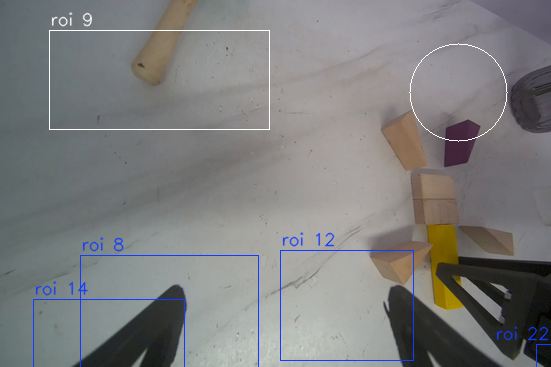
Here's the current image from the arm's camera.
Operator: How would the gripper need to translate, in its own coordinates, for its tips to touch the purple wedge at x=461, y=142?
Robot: 0.232 metres to the right, 0.006 metres up, 0.207 metres forward
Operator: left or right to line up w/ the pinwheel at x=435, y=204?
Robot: Right
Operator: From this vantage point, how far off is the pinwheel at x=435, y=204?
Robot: Approx. 0.256 metres
